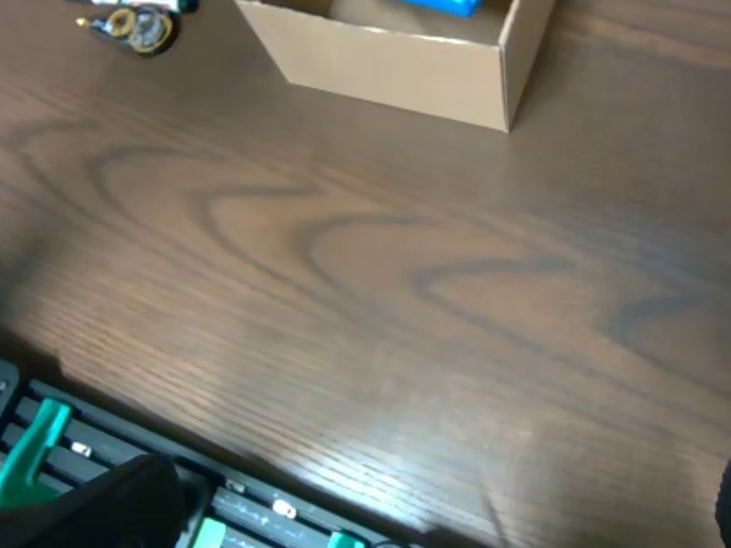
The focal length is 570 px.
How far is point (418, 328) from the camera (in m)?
0.40
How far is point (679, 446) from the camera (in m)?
0.36
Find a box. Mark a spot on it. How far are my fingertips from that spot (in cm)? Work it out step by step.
Where the fingertips would meet: pixel (442, 494), depth ≈ 9.5 cm
Box: pixel (372, 48), depth ≈ 38.2 cm
Ahead = object depth - fingertip depth = 38.2 - 9.5 = 28.7 cm
Right of the fingertips ≈ -4.8 cm
Down from the fingertips ≈ -19.3 cm
Total distance = √(ahead² + right² + down²) = √(28.7² + (-4.8)² + (-19.3)²) = 34.9 cm
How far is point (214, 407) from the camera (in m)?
0.41
